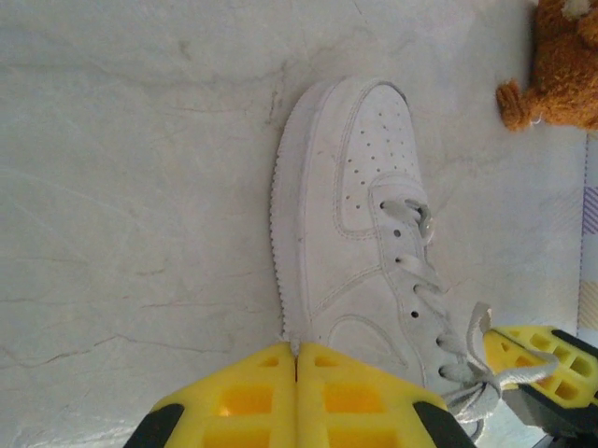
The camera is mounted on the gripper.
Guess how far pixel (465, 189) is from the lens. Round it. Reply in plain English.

36 cm.

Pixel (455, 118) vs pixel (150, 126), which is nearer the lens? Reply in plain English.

Looks like pixel (150, 126).

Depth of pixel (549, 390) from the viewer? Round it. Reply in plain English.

About 22 cm.

